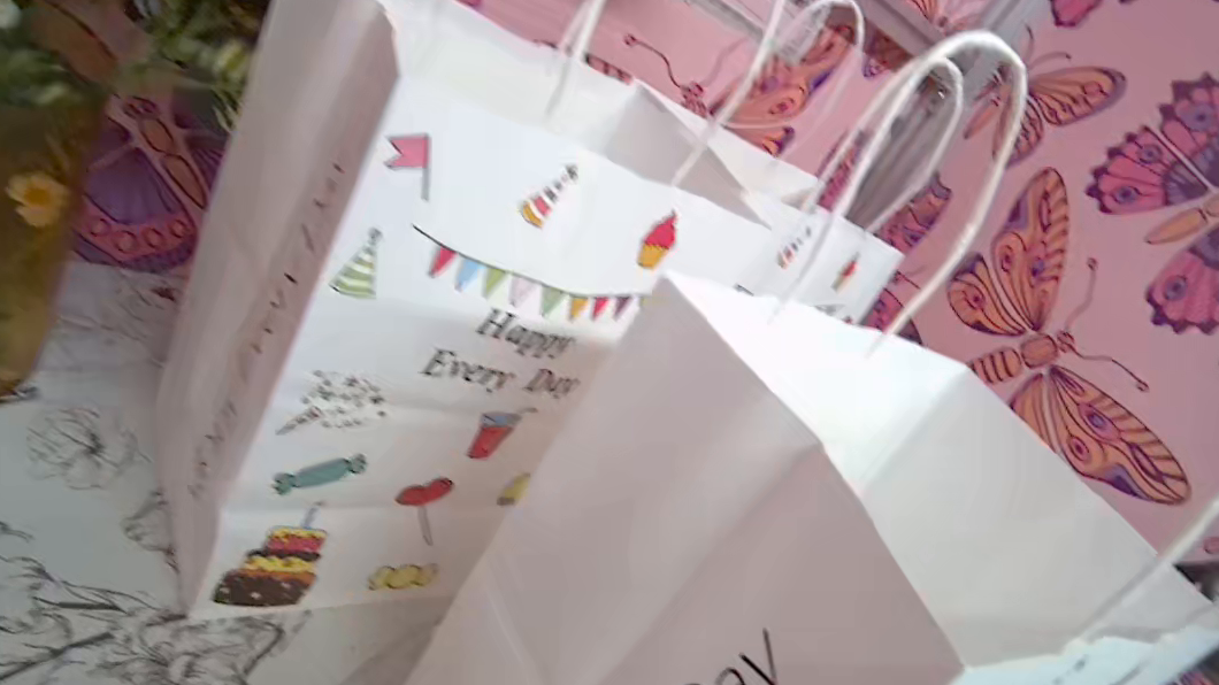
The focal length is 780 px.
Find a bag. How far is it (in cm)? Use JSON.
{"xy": [445, 225], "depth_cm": 28.3}
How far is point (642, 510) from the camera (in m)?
0.246
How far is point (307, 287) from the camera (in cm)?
28.4
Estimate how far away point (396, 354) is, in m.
0.313
